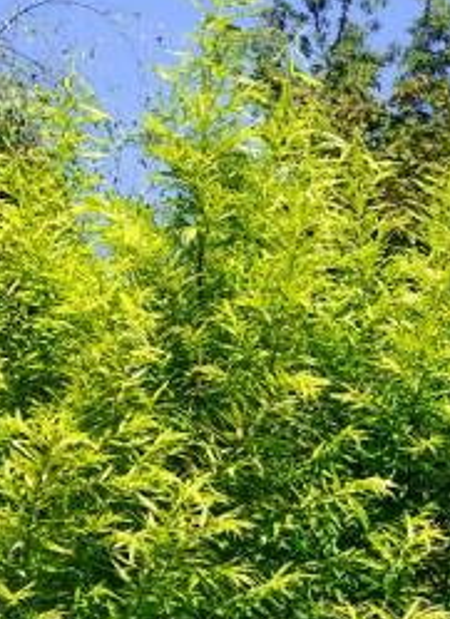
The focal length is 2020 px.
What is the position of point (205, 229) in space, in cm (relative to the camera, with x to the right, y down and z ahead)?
(-8, -33, 829)

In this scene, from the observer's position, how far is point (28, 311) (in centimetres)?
825

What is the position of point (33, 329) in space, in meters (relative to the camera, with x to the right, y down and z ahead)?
(-0.77, 0.08, 8.12)

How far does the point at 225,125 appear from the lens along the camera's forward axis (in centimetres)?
843

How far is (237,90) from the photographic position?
8535 millimetres

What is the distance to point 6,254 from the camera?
8164mm

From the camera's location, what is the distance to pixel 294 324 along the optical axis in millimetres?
7878

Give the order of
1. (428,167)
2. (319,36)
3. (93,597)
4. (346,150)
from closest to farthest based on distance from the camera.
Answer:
(93,597) < (346,150) < (428,167) < (319,36)

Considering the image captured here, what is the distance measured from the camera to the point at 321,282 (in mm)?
7879

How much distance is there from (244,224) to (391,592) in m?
1.63

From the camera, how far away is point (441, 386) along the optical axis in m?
8.21

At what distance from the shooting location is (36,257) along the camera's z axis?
7996mm

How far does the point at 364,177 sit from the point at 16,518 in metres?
2.72

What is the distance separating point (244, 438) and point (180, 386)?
0.50 metres

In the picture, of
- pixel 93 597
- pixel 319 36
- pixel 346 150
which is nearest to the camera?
pixel 93 597

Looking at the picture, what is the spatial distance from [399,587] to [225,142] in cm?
194

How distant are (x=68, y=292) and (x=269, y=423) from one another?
0.95m

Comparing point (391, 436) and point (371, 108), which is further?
point (371, 108)

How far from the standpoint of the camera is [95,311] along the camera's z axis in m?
7.70

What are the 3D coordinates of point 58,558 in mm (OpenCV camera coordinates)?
(-608, 909, 7356)

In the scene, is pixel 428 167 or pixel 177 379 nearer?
pixel 177 379

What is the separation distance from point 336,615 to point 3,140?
4056 millimetres

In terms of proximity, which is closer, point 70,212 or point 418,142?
point 70,212
